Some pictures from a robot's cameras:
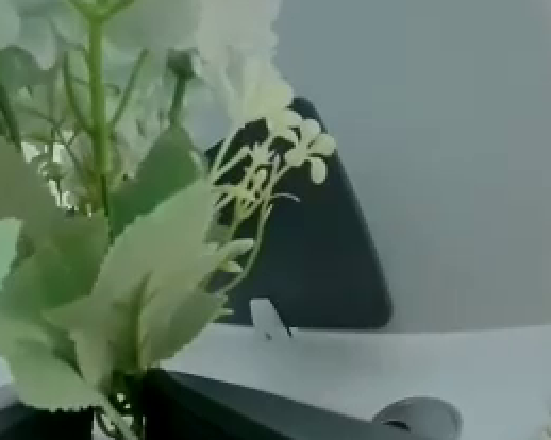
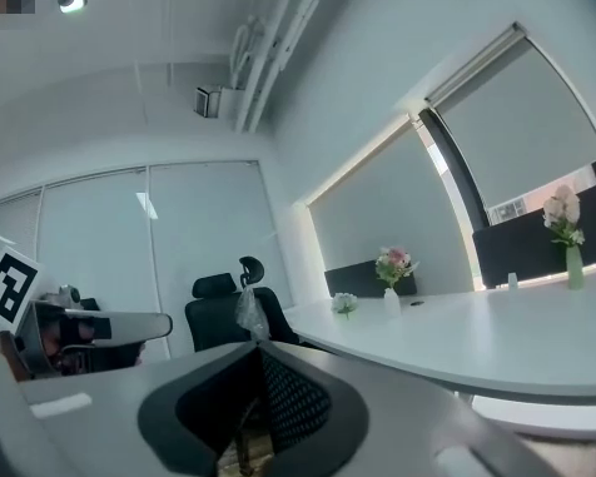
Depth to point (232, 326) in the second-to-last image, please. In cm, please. 50 centimeters.
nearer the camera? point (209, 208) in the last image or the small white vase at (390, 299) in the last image The small white vase at (390, 299) in the last image.
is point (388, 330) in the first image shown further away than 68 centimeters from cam No.
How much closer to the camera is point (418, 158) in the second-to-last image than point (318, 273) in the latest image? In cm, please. 148 centimeters.
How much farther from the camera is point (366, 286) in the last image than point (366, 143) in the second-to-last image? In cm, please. 80 centimeters.
